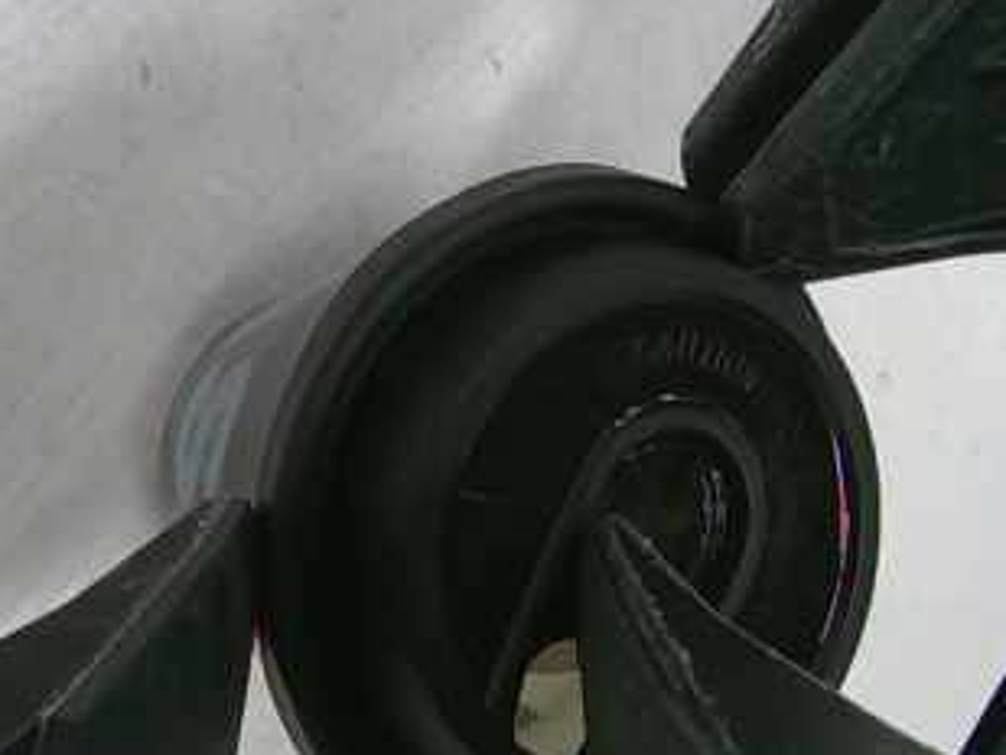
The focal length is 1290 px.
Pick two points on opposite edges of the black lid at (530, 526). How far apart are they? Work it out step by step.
Actual size: about 8.0 cm
Opposite edges: (290, 730), (805, 295)
Size in the image = sqrt((805 - 290)^2 + (730 - 295)^2) = 674 px
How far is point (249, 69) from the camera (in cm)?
23.3
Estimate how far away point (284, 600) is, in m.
0.14
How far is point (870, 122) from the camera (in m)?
0.15
